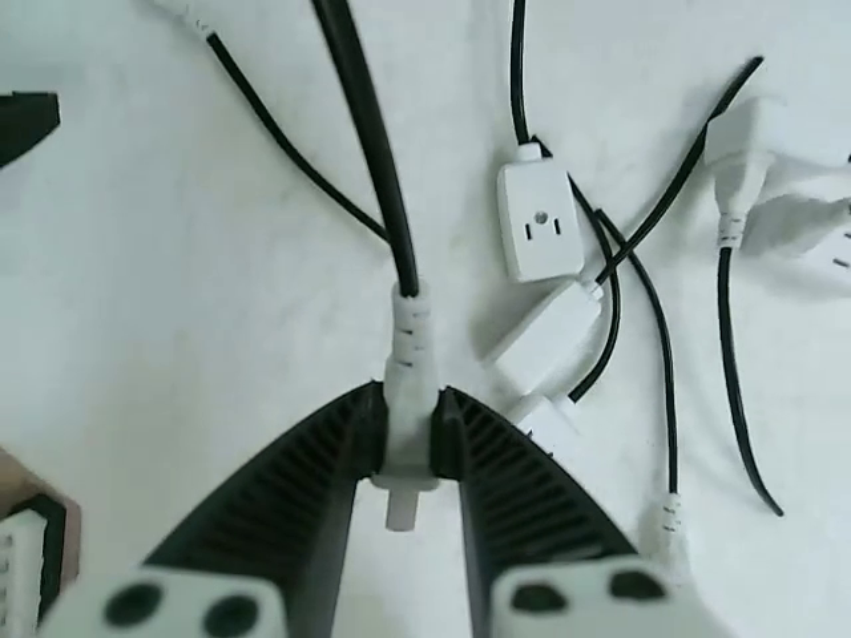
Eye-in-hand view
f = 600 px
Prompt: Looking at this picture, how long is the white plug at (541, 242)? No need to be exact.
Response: 2 inches

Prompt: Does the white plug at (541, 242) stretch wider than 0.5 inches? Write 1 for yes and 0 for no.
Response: 1

